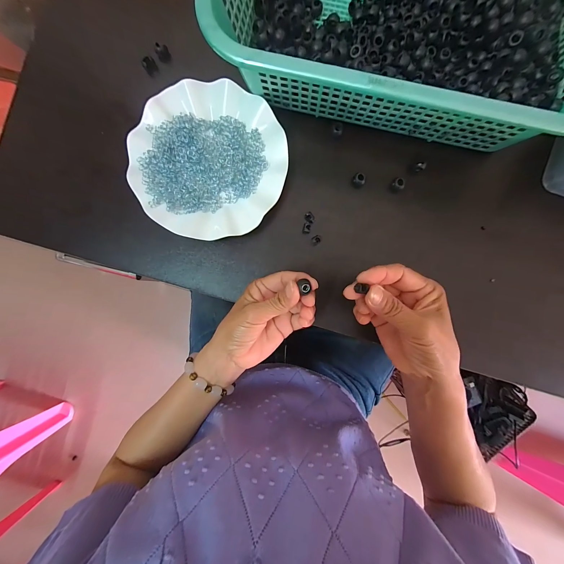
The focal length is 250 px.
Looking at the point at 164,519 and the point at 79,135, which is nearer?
the point at 164,519

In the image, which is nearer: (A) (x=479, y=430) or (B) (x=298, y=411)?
(B) (x=298, y=411)

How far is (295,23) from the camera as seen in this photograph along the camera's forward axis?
0.29 m

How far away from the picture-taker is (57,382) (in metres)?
0.99

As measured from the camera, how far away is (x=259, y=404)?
11.94 inches

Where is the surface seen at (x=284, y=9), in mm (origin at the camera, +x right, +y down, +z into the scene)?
(3, -306, 283)

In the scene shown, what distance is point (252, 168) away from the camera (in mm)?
305

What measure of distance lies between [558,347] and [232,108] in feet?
1.60

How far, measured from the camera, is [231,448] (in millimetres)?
229

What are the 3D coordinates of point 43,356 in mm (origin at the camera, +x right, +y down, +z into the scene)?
(-923, 289, 971)

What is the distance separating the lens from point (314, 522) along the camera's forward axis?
18.8 cm

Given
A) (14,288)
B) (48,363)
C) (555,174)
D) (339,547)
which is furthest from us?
(48,363)

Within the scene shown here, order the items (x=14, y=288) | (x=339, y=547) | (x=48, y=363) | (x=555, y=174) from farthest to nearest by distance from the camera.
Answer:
1. (x=48, y=363)
2. (x=14, y=288)
3. (x=555, y=174)
4. (x=339, y=547)

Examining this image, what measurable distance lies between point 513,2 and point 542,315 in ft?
1.13

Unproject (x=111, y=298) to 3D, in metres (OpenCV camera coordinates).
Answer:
(-0.697, 0.067, 1.028)

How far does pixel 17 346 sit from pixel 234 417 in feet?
3.82

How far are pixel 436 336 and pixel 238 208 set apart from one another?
24.7cm

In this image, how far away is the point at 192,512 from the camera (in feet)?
0.61

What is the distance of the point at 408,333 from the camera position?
0.21 meters

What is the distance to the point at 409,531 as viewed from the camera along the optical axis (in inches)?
7.97

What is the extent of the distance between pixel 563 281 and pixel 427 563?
1.082ft

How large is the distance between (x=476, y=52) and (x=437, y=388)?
38.1 centimetres

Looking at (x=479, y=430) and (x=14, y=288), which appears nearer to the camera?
(x=479, y=430)
